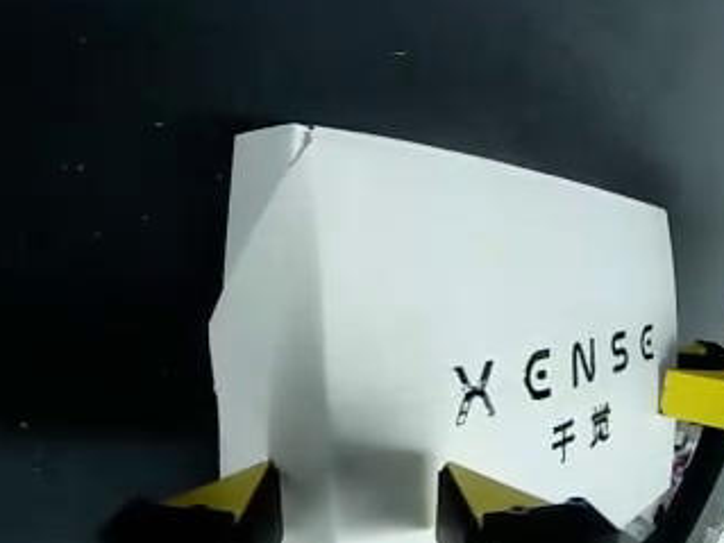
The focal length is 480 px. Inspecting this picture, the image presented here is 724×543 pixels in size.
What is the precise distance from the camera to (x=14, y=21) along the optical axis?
8.8 cm

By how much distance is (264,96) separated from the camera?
0.13 m

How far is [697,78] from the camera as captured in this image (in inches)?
11.61

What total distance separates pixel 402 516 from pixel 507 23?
18.4 cm

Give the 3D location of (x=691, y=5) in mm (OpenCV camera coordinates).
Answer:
(266, -220, 277)

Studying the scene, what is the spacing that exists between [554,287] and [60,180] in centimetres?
14.3

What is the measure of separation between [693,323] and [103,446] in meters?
0.47

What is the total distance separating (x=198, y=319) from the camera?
0.14 meters

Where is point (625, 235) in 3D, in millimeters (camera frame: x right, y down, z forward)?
(106, -16, 173)

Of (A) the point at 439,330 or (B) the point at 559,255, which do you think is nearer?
(A) the point at 439,330

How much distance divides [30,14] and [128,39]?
3.0 centimetres

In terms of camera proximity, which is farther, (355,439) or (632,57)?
(632,57)

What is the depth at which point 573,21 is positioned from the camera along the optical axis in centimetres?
19.7

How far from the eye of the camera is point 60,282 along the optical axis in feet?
0.37

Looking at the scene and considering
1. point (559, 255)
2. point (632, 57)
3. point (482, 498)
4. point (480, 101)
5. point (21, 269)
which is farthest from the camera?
point (632, 57)

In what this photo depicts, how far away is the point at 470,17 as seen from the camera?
0.540 feet

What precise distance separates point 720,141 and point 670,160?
5.53 inches

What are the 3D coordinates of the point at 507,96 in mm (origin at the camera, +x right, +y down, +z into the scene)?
(60, -73, 183)

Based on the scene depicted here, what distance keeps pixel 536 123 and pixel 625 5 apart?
0.409 ft

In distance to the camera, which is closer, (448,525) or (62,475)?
(448,525)

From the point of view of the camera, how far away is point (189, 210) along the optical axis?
128mm

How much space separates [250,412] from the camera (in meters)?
0.11

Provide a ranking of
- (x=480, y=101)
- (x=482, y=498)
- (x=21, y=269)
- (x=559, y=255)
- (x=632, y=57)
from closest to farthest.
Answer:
(x=482, y=498)
(x=21, y=269)
(x=559, y=255)
(x=480, y=101)
(x=632, y=57)
